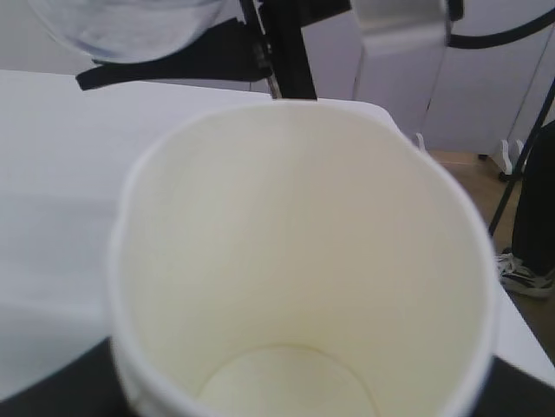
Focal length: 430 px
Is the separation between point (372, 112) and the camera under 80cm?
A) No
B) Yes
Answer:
B
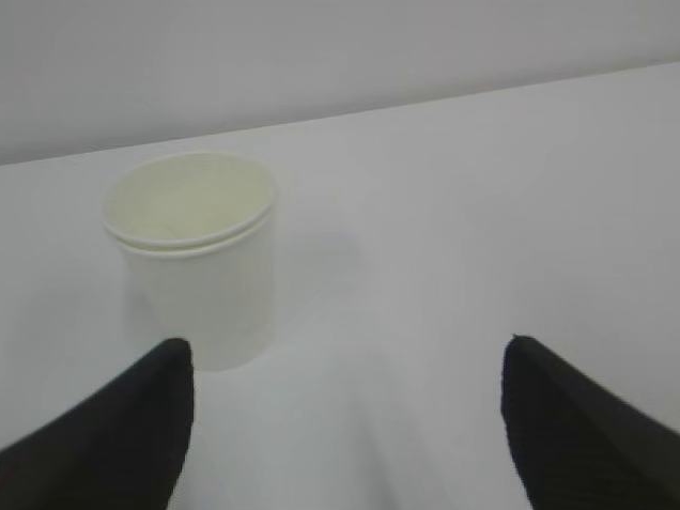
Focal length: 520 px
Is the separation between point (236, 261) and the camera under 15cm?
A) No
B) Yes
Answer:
A
